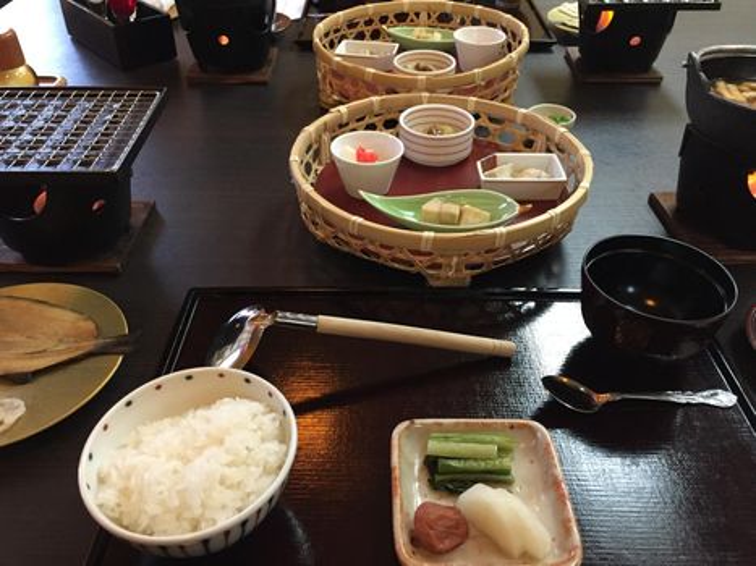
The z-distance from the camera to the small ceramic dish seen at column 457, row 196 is 75.5 cm.
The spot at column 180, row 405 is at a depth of 59.1 cm.
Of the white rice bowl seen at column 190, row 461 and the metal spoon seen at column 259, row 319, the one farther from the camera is the metal spoon.
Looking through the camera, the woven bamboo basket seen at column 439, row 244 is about 67.3 cm away.
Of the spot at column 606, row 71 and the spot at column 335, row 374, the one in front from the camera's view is the spot at column 335, row 374.
